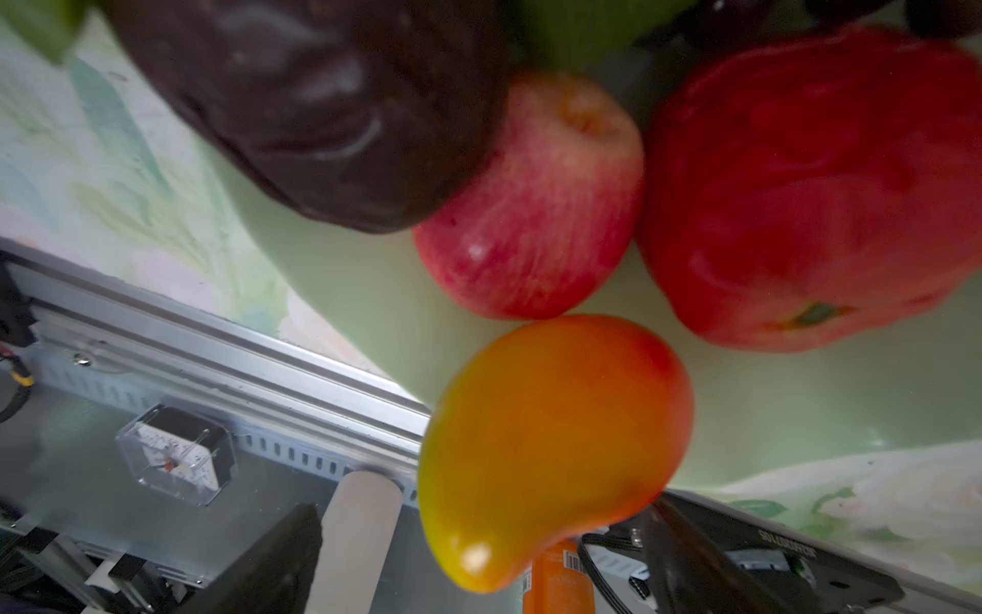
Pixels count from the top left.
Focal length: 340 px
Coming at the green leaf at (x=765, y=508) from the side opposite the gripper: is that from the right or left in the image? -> right
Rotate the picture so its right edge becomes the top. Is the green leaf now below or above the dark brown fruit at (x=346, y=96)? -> above
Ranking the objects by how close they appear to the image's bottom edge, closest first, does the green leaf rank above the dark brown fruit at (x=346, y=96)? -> yes
